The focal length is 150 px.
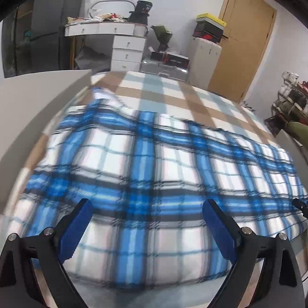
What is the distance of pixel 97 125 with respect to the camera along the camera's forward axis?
0.562ft

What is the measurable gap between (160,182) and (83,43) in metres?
2.012

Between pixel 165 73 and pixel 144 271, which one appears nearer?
pixel 144 271

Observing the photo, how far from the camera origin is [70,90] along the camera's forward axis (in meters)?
0.241

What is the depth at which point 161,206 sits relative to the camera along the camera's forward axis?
135 millimetres

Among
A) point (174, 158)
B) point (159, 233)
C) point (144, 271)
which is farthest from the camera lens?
point (174, 158)

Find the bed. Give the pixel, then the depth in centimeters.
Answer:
(185, 94), 43.5 centimeters

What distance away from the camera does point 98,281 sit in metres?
0.076

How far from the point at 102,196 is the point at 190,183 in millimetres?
97

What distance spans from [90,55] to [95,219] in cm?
192.4

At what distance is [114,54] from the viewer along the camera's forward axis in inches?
49.97

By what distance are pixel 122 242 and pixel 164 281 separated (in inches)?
1.99

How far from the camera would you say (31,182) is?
11.6 centimetres

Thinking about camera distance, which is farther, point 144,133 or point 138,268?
point 144,133

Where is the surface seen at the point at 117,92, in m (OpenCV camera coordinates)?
(-0.089, -0.156, 0.338)

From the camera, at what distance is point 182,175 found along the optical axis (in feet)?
0.550

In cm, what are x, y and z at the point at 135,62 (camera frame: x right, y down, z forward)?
(-18.3, -98.4, 134.5)

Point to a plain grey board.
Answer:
[12, 132]

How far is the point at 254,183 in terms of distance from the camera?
0.196 metres

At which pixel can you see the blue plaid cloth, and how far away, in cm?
[159, 180], 15.6 cm
